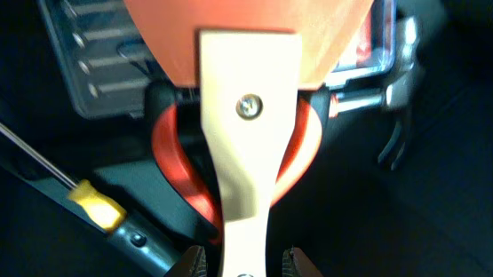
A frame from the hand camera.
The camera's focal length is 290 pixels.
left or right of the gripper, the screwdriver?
left

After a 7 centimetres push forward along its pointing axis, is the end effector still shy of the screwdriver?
no

